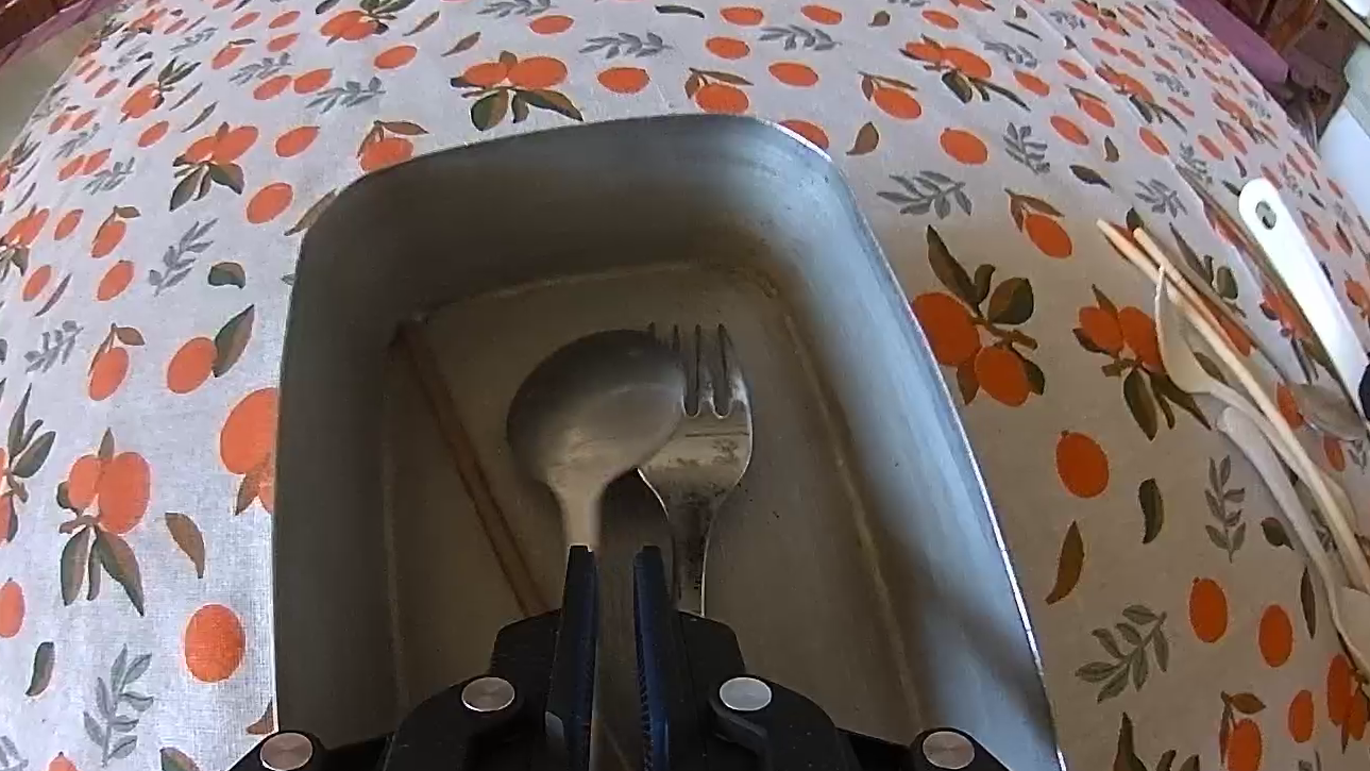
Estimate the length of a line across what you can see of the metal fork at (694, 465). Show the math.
True size ≈ 2.0 cm
Edge pixels: (654, 456), (742, 477)
Size in the image = √((742 − 654)² + (477 − 456)²) = 90 px
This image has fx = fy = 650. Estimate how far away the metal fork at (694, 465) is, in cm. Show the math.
Depth = focal length × true size / size in the image = 650 × 2.0 / 90 = 14.4 cm
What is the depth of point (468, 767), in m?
0.067
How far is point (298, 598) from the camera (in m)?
0.101
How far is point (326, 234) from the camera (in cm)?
13.4
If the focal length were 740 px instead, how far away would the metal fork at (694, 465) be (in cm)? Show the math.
Depth = focal length × true size / size in the image = 740 × 2.0 / 90 = 16.4 cm
